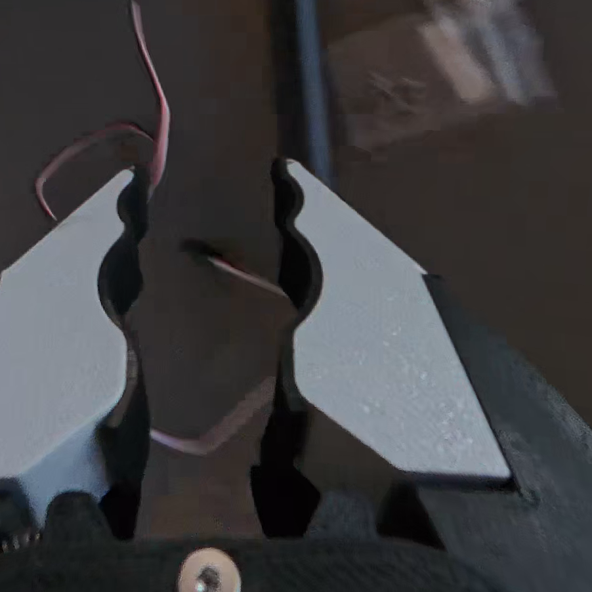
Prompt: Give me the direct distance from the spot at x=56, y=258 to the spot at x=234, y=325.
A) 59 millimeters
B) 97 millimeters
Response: B

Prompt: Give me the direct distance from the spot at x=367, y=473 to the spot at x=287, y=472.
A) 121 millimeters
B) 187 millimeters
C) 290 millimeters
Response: A

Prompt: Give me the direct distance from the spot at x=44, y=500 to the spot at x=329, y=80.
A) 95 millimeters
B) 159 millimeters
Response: B

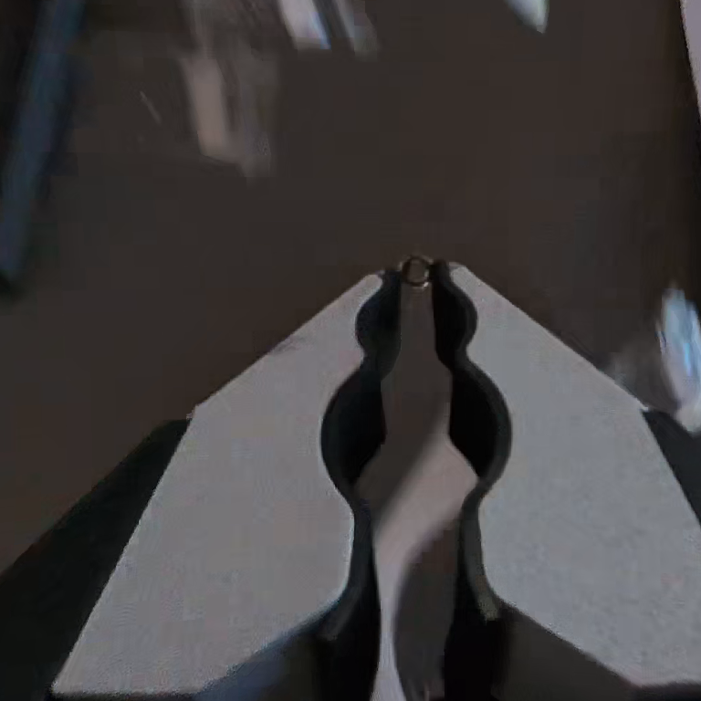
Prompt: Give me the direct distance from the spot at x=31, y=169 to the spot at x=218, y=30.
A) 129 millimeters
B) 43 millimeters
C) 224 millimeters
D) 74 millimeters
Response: D

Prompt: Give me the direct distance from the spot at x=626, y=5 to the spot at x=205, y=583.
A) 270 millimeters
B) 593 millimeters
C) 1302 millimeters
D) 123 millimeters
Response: A

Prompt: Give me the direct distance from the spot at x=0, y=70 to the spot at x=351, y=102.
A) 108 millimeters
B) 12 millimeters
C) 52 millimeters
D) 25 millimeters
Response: A

